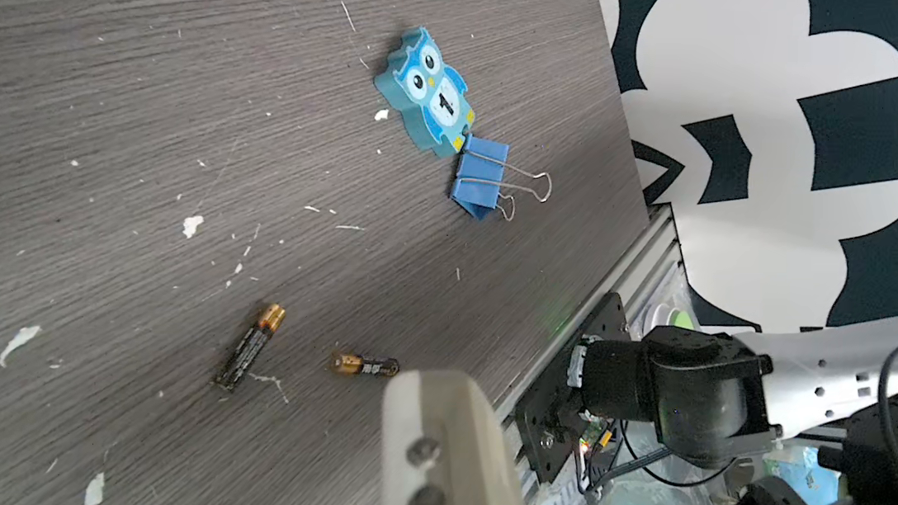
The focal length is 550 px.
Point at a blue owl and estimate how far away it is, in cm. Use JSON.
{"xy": [423, 86], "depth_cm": 35.2}
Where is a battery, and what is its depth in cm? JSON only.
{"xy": [270, 319], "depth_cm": 26.7}
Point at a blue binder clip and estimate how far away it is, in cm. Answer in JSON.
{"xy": [479, 175], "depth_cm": 39.3}
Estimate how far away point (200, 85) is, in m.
0.259
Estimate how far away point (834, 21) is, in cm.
55.4
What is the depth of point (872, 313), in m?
0.628
